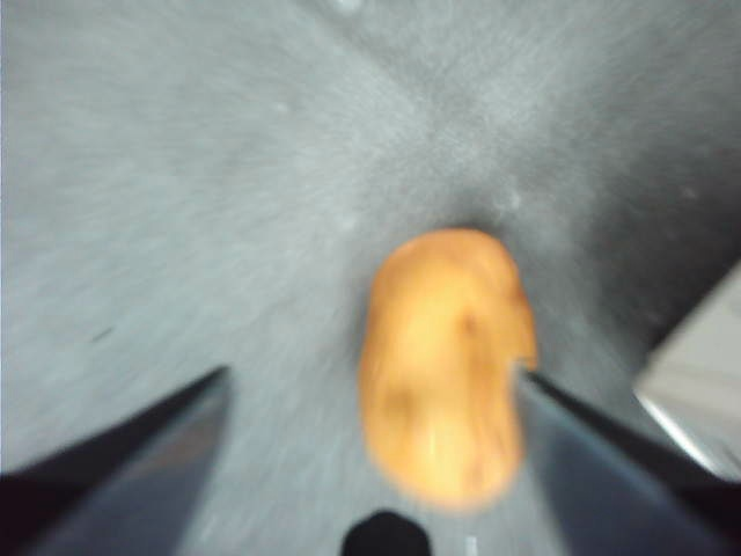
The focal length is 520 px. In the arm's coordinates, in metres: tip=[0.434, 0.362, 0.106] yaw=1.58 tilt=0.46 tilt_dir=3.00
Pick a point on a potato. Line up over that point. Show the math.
Potato: pixel (446, 366)
Where the gripper would land: (372, 368)
Error right in the picture ≈ 0.021 m
Error up in the picture ≈ 0.002 m
Picture right, in the arm's axes = (cos(yaw), sin(yaw)) = (cos(1.58), sin(1.58)) = (-0.009, 1.000)
Picture up, in the arm's axes = (-sin(yaw), cos(yaw)) = (-1.000, -0.009)
Move = error right × picture right + error up × picture up = 0.021 × (-0.009, 1.000) + 0.002 × (-1.000, -0.009) = (-0.002, 0.021) m
Target = tip + move = (0.434, 0.362) + (-0.002, 0.021) = (0.432, 0.383) m
Distance to move = √((-0.002)² + 0.021²) = 0.021 m
Lined up before moving (within 0.02 m)? 0.021 ≥ 0.02, so no
